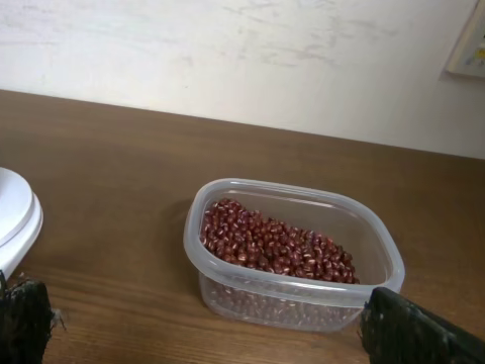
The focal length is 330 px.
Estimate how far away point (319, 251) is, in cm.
27.7
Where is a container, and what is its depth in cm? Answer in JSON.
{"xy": [249, 294], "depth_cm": 23.0}
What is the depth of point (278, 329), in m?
0.26
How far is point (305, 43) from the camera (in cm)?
52.9
